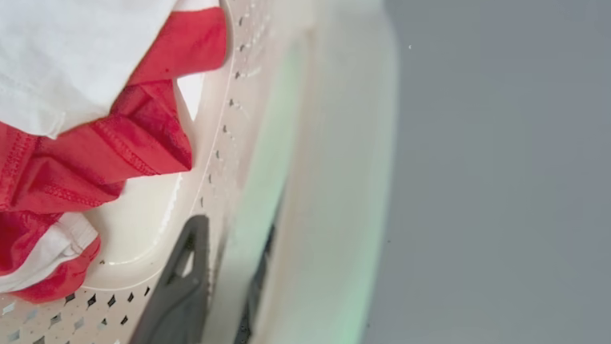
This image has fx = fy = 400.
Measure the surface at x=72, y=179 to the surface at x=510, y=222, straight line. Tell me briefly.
Measured in 3D, the distance from the surface at x=72, y=179 to the surface at x=510, y=222 is 474 millimeters.

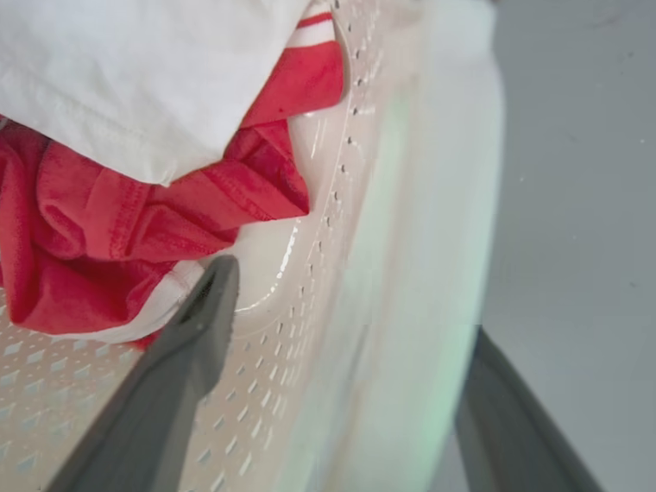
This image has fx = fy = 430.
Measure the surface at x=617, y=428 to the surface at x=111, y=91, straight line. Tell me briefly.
Measured in 3D, the distance from the surface at x=617, y=428 to the surface at x=111, y=91 is 310 millimeters.

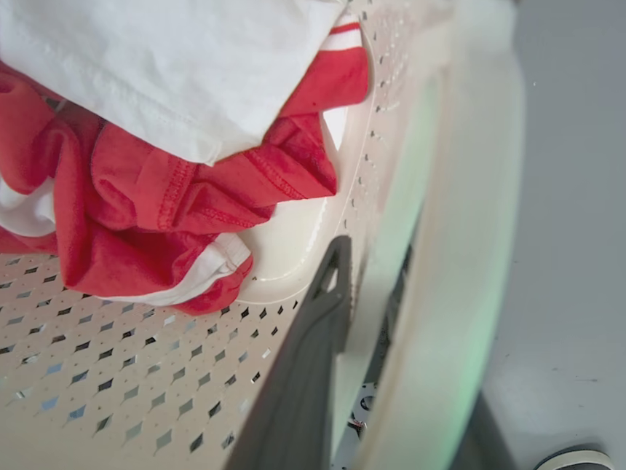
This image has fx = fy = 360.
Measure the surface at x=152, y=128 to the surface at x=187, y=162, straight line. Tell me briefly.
Measured in 3D, the distance from the surface at x=152, y=128 to the surface at x=187, y=162 is 20 millimeters.

